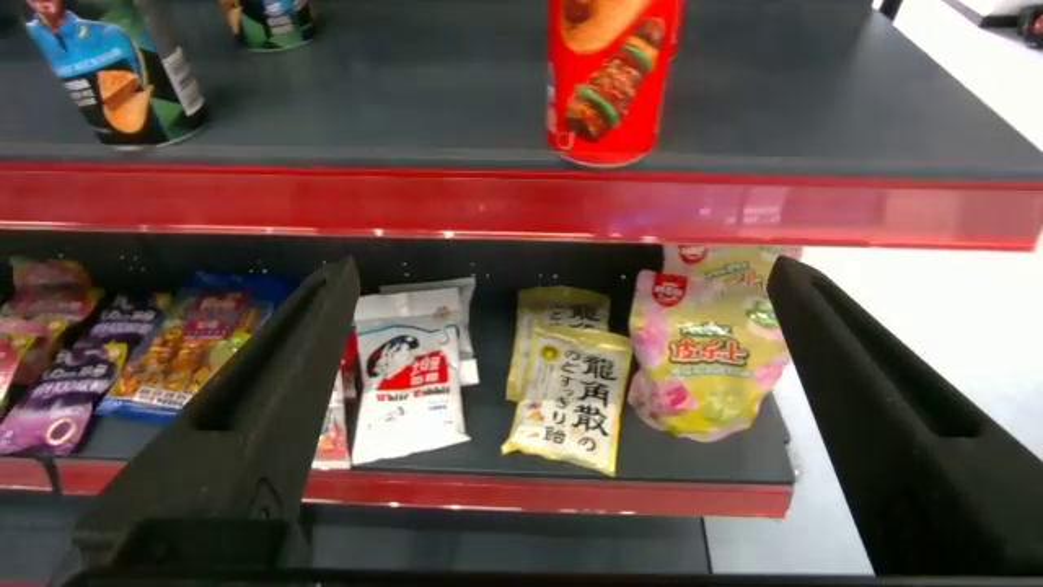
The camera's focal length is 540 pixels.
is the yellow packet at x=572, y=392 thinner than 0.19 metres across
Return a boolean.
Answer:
true
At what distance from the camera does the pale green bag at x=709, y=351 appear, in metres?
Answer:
0.558
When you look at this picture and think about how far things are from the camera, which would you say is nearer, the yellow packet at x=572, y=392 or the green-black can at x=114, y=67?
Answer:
green-black can
